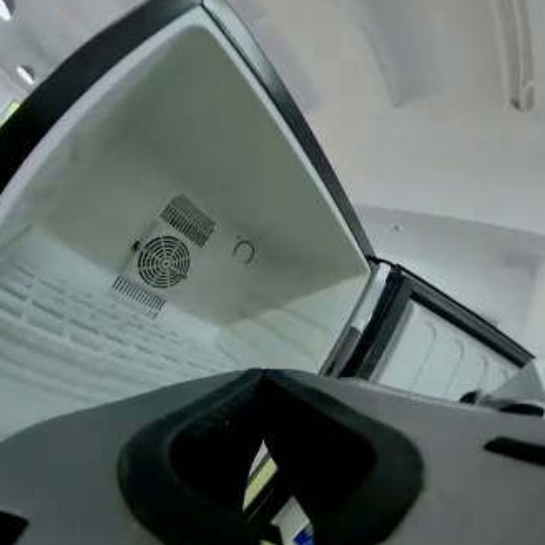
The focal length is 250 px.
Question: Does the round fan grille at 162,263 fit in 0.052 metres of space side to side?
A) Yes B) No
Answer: B

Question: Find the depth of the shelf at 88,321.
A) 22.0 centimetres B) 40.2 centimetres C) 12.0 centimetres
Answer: A

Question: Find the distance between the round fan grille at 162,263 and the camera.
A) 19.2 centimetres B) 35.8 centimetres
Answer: B

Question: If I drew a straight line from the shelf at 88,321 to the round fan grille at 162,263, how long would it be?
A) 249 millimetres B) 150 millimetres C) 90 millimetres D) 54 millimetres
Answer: B

